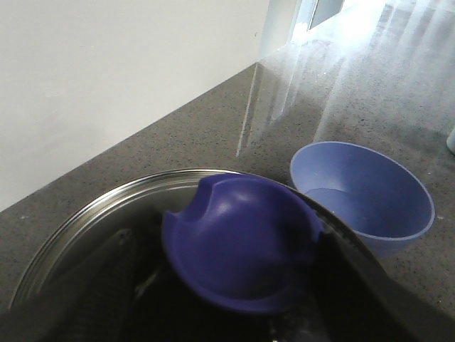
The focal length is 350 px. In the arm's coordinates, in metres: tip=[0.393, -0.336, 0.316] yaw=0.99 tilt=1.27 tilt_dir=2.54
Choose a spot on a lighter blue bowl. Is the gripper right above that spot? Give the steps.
Lighter blue bowl: pixel (364, 187)
Spot straight below the gripper: (224, 268)
Gap right in the image ≈ 0.192 m
Gap up in the image ≈ 0.250 m
Image right, in the arm's axes = (cos(yaw), sin(yaw)) = (cos(0.99), sin(0.99)) = (0.549, 0.836)
Image up, in the arm's axes = (-sin(yaw), cos(yaw)) = (-0.836, 0.549)
Move = gap right × image right + gap up × image up = 0.192 × (0.549, 0.836) + 0.250 × (-0.836, 0.549) = (-0.104, 0.298) m
Goal = tip + move = (0.393, -0.336) + (-0.104, 0.298) = (0.289, -0.038) m
Distance to move = √((-0.104)² + 0.298²) = 0.316 m
Lined up (within 0.02 m)? 0.316 ≥ 0.02, so no
